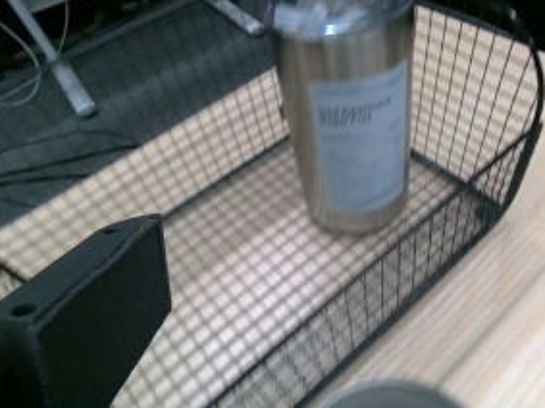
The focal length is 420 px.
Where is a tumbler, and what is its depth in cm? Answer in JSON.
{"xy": [349, 101], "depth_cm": 23.6}
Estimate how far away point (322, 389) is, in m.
0.27
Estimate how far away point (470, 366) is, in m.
0.27
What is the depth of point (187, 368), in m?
0.29
